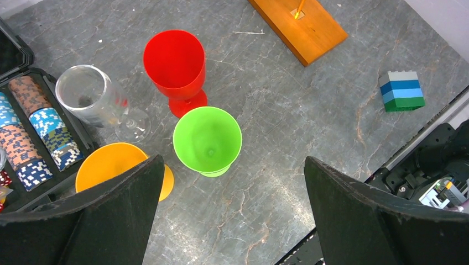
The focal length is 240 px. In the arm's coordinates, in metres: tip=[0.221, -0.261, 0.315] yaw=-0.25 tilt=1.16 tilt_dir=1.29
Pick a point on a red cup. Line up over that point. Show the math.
Red cup: pixel (173, 52)
Going straight down, the gripper lands at: (225, 187)
Gap right in the picture ≈ -0.081 m
Gap up in the picture ≈ 0.188 m
Picture right, in the arm's axes = (cos(yaw), sin(yaw)) = (cos(-0.25), sin(-0.25)) = (0.969, -0.247)
Picture up, in the arm's axes = (-sin(yaw), cos(yaw)) = (0.247, 0.969)
Move = gap right × picture right + gap up × picture up = -0.081 × (0.969, -0.247) + 0.188 × (0.247, 0.969) = (-0.032, 0.202) m
Target = tip + move = (0.221, -0.261) + (-0.032, 0.202) = (0.189, -0.059) m
Length of the move = √((-0.032)² + 0.202²) = 0.205 m
Lined up before the move (within 0.02 m)? 0.205 ≥ 0.02, so no
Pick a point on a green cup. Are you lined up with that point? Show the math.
Green cup: pixel (207, 136)
Going straight down, the gripper lands at: (225, 187)
Gap right in the picture ≈ -0.030 m
Gap up in the picture ≈ 0.073 m
Picture right, in the arm's axes = (cos(yaw), sin(yaw)) = (cos(-0.25), sin(-0.25)) = (0.969, -0.247)
Picture up, in the arm's axes = (-sin(yaw), cos(yaw)) = (0.247, 0.969)
Move = gap right × picture right + gap up × picture up = -0.030 × (0.969, -0.247) + 0.073 × (0.247, 0.969) = (-0.011, 0.078) m
Target = tip + move = (0.221, -0.261) + (-0.011, 0.078) = (0.210, -0.183) m
Length of the move = √((-0.011)² + 0.078²) = 0.079 m
Lined up (within 0.02 m)? 0.079 ≥ 0.02, so no
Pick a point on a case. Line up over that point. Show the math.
Case: pixel (23, 201)
Going straight down, the gripper lands at: (225, 187)
Gap right in the picture ≈ -0.307 m
Gap up in the picture ≈ -0.023 m
Picture right, in the arm's axes = (cos(yaw), sin(yaw)) = (cos(-0.25), sin(-0.25)) = (0.969, -0.247)
Picture up, in the arm's axes = (-sin(yaw), cos(yaw)) = (0.247, 0.969)
Move = gap right × picture right + gap up × picture up = -0.307 × (0.969, -0.247) + (-0.023) × (0.247, 0.969) = (-0.303, 0.054) m
Target = tip + move = (0.221, -0.261) + (-0.303, 0.054) = (-0.082, -0.207) m
Length of the move = √((-0.303)² + 0.054²) = 0.308 m
Lined up before the move (within 0.02 m)? 0.308 ≥ 0.02, so no
